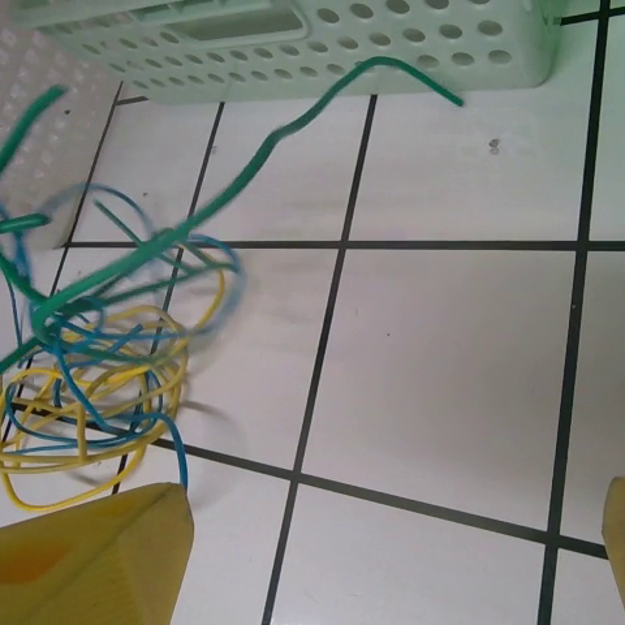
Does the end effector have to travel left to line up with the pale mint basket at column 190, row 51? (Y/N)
Y.

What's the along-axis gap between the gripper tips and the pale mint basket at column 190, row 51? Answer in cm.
20.0

